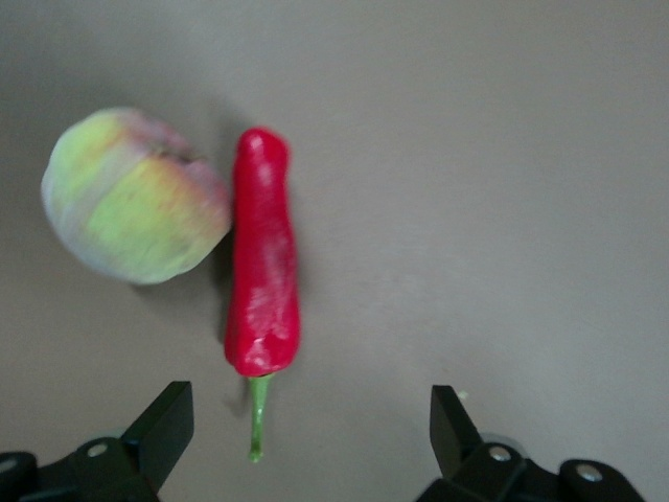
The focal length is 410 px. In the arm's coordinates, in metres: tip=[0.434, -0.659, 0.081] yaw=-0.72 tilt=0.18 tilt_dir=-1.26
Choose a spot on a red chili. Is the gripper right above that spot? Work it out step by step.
Red chili: pixel (263, 318)
Going straight down, the gripper lands at: (301, 348)
Offset right in the image ~ -0.018 m
Offset up in the image ~ 0.022 m
Image right, in the arm's axes = (cos(yaw), sin(yaw)) = (cos(-0.72), sin(-0.72)) = (0.752, -0.659)
Image up, in the arm's axes = (-sin(yaw), cos(yaw)) = (0.659, 0.752)
Move = offset right * image right + offset up * image up = -0.018 * (0.752, -0.659) + 0.022 * (0.659, 0.752) = (0.001, 0.028) m
New position = tip + move = (0.434, -0.659) + (0.001, 0.028) = (0.435, -0.631) m
Distance to move = sqrt(0.001**2 + 0.028**2) = 0.028 m
Lined up (within 0.02 m)? 0.028 >= 0.02, so no
